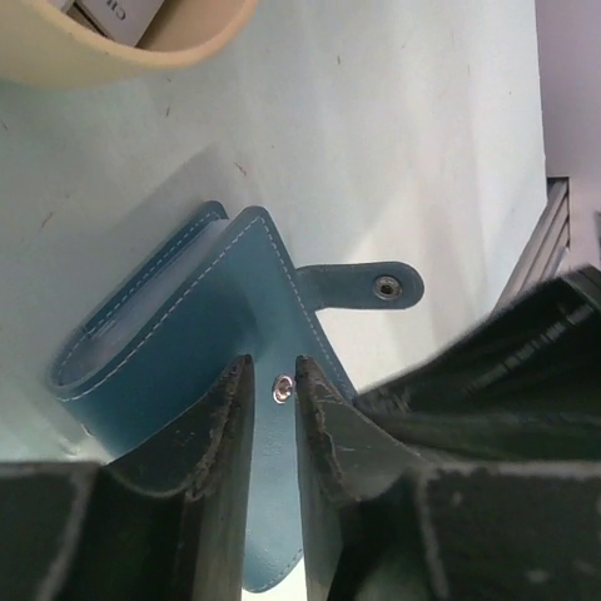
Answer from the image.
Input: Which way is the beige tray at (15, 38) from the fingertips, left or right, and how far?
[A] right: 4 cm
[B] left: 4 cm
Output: [B]
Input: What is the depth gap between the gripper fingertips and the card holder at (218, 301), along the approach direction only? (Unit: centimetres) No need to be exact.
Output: 1 cm
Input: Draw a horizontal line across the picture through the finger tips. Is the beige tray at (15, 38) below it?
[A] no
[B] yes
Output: [A]
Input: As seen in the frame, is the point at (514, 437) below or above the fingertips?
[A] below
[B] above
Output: [A]
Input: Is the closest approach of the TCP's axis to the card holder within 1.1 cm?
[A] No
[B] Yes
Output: [A]
